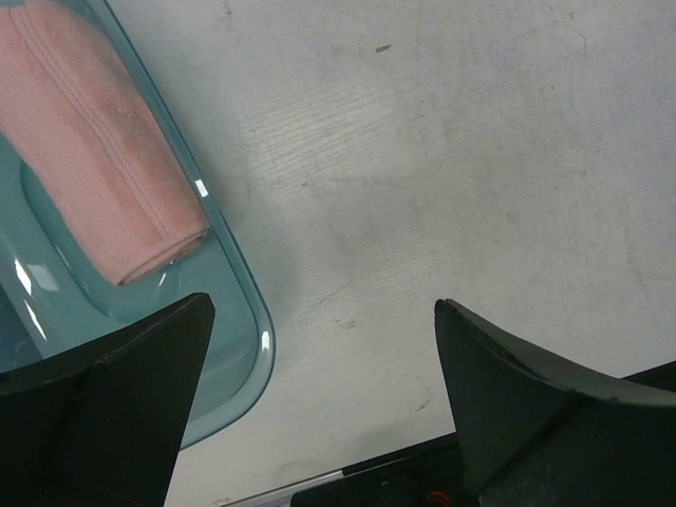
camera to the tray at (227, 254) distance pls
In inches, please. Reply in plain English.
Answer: It's roughly 12 inches from the lens.
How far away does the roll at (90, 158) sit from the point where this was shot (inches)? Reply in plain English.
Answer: Around 11 inches.
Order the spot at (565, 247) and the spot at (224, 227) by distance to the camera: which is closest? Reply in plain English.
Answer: Pretty sure it's the spot at (224, 227).
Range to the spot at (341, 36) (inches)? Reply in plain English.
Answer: It's 13 inches away.
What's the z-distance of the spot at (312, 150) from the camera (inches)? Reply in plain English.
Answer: 13 inches.
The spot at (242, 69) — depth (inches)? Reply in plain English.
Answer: Maybe 13 inches.
